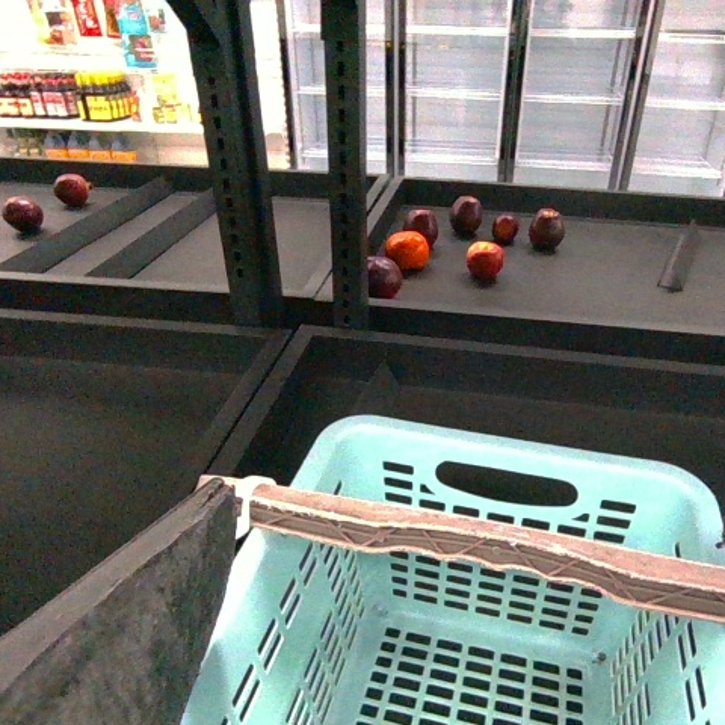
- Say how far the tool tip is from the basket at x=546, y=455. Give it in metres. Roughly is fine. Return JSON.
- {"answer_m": 0.34}
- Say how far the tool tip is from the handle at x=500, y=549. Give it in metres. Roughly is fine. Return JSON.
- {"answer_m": 0.17}
